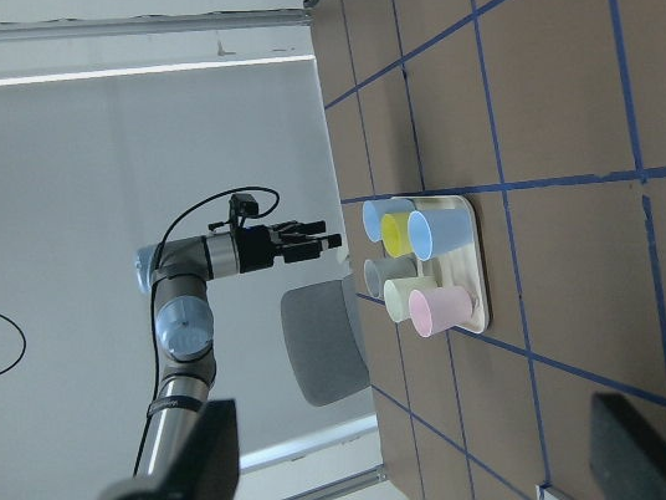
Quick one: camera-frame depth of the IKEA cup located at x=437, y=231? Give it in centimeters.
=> Roughly 85.0 centimeters.
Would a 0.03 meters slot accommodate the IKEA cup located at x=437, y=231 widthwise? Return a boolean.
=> false
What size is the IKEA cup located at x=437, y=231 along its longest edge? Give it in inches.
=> 3.9 inches end to end.
